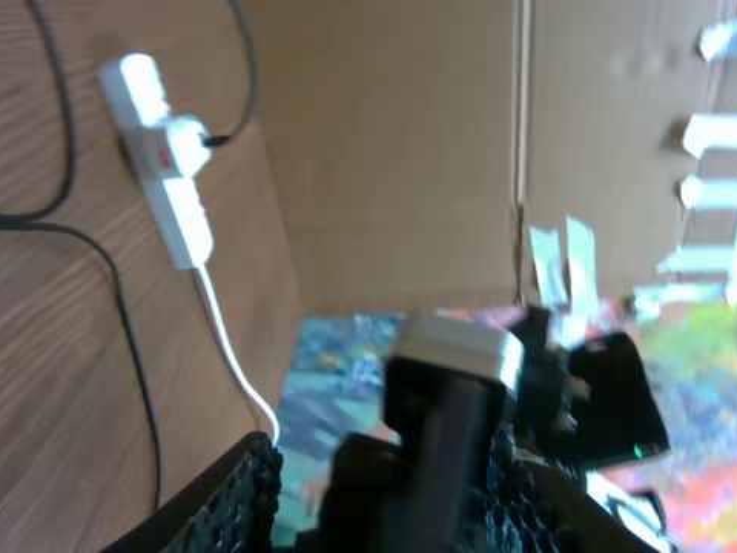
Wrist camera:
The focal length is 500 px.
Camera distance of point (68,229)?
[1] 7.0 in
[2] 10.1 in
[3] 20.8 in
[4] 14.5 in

4

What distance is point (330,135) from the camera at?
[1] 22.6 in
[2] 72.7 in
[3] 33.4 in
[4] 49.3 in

3

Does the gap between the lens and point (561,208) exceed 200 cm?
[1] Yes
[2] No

2

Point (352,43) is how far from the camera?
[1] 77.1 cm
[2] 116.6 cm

1

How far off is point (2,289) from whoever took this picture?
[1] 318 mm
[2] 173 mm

1

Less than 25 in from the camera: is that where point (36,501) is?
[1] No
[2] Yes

2

